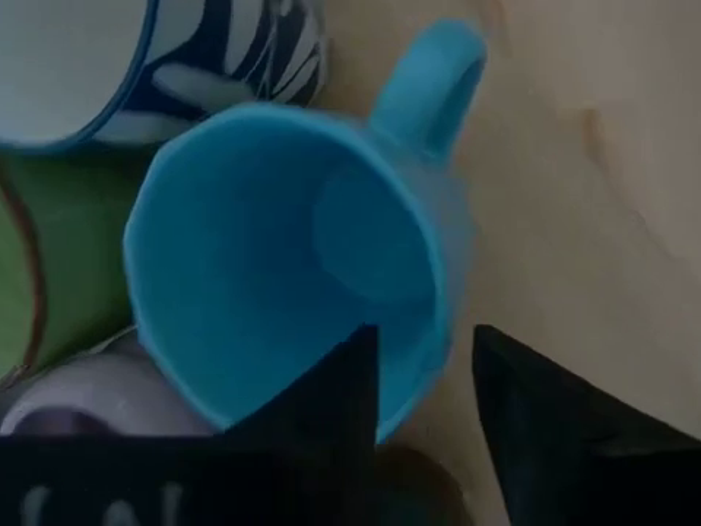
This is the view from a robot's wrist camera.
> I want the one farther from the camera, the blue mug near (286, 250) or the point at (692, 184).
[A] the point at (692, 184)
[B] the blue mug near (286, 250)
[A] the point at (692, 184)
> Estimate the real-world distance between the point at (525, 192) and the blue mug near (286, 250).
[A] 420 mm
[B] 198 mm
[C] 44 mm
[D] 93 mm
[D] 93 mm
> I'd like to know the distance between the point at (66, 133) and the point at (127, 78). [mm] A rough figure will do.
21 mm
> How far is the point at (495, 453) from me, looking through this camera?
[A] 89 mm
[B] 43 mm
[A] 89 mm
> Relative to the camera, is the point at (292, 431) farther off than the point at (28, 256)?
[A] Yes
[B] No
[B] No
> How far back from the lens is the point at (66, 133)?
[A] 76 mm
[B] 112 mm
[B] 112 mm
